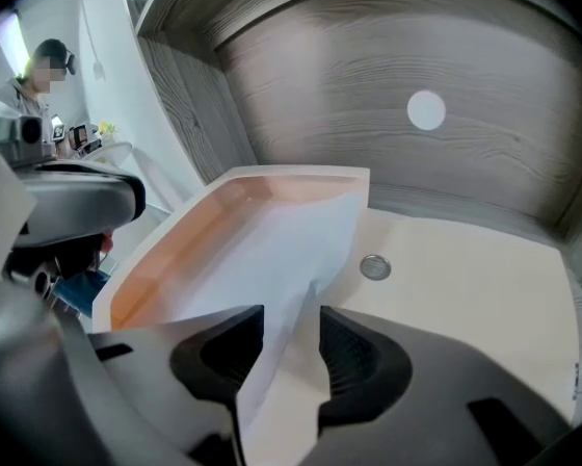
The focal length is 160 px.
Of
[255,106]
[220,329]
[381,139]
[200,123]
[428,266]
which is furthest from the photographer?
[255,106]

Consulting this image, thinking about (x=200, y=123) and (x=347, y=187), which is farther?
(x=200, y=123)

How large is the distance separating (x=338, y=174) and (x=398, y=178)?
0.367 feet

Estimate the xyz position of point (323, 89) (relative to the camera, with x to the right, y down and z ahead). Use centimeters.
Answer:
(4.3, -19.4, 16.6)

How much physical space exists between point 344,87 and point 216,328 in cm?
27.1

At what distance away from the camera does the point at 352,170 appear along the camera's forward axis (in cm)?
17.1

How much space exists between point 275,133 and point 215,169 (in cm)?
12.4

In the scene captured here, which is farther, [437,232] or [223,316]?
[437,232]

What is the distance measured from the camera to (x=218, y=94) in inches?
8.11

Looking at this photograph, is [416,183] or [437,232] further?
[416,183]

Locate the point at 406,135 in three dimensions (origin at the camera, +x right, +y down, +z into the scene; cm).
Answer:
(15.0, -12.6, 15.5)

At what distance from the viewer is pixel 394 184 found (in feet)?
0.693

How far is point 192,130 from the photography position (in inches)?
7.78

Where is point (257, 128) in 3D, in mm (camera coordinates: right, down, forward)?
(-65, -198, 263)

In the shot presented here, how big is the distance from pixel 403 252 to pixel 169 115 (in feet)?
1.141

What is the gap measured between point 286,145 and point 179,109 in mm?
186

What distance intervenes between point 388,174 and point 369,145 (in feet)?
0.173

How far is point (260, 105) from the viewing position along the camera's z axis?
8.88 inches

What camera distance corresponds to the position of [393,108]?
0.464 feet

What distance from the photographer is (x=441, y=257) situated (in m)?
0.119

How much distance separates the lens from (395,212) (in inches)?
6.97

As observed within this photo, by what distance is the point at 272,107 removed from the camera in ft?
0.720

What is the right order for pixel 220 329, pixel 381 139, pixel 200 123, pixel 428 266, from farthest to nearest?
1. pixel 200 123
2. pixel 381 139
3. pixel 428 266
4. pixel 220 329
